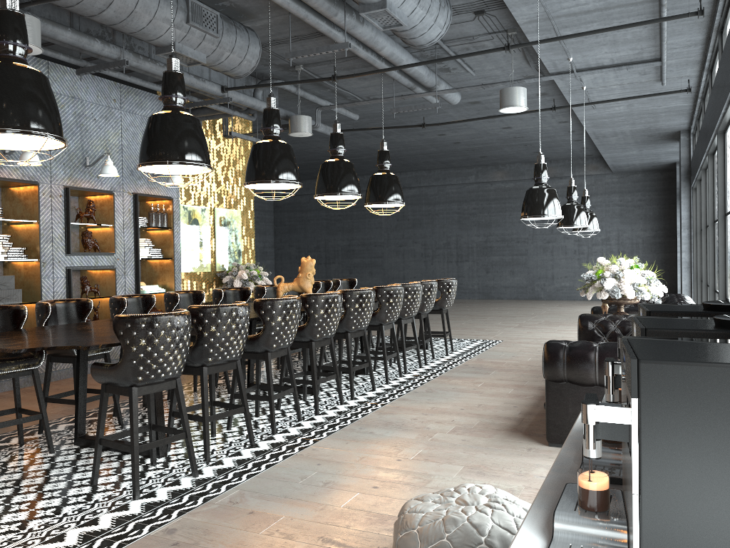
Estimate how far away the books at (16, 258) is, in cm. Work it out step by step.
Opposite edges: (3, 258), (27, 258)
Physical size ≈ 26.9 cm
Size in pixels = 27 - 3 = 24 px
Focal length ≈ 630 px
Depth = focal length · physical size / size in pixels = 630 · 26.9 / 24 = 706.1 cm
